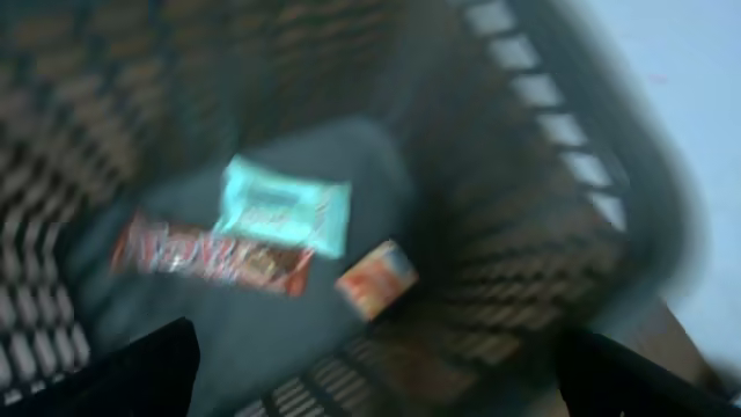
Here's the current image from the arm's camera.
How far sideways, vertically and forward or back is the basket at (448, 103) from the tool tip? (Unit: centimeters) Approximately 7 centimeters to the right, 0 centimeters up and 30 centimeters forward.
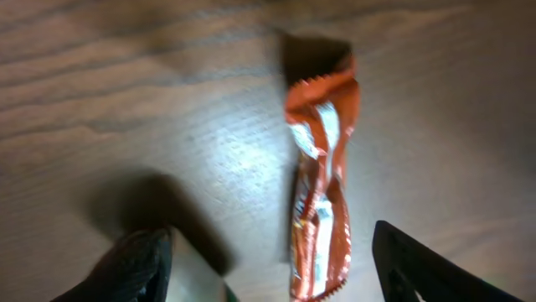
How far sideways, vertically and forward or back is the snack wrapper from the tool tip? (Unit: centimeters) Approximately 3 centimeters to the right, 4 centimeters up and 6 centimeters forward.
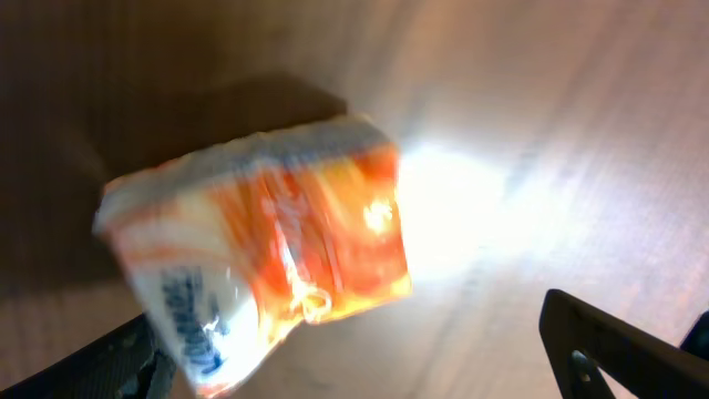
How far sideways, vertically and forward or back is the snack wrapper from the tool tip? (Unit: centimeters) Approximately 2 centimeters to the left, 3 centimeters up and 1 centimeter back.
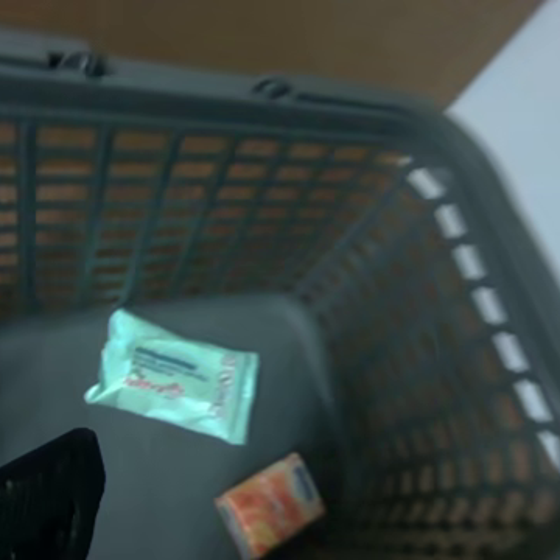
How far sideways, vertically and forward or back is the orange packet from the tool tip? (Unit: centimeters) Approximately 5 centimeters to the left, 26 centimeters down and 21 centimeters forward.
